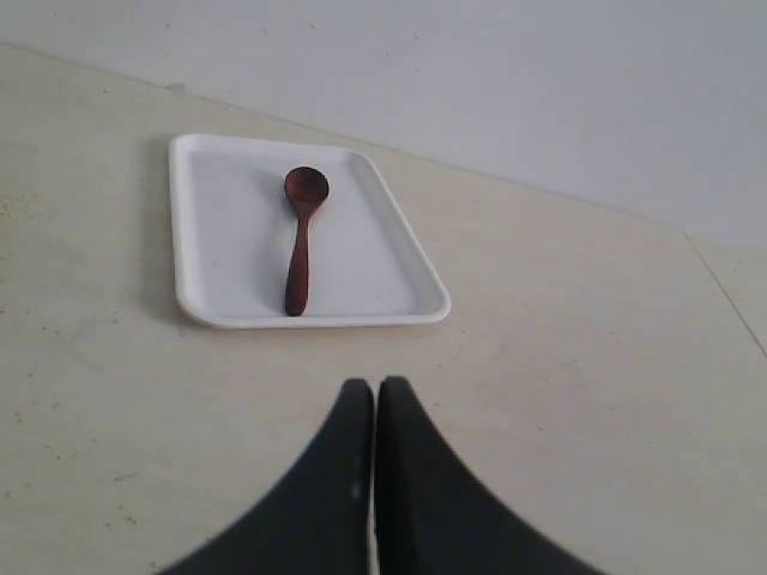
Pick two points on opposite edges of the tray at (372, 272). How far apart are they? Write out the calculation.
True size ≈ 19.9 cm
Edge pixels: (173, 231), (411, 231)
Apparent size = 411 - 173 = 238 px
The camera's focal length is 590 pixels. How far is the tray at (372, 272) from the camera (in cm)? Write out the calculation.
Depth = focal length * true size / apparent size = 590 * 19.9 / 238 = 49.3 cm
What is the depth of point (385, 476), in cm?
9.4
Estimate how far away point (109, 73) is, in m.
0.645
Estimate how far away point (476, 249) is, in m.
0.546
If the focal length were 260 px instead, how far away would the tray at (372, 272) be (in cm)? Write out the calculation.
Depth = focal length * true size / apparent size = 260 * 19.9 / 238 = 21.7 cm
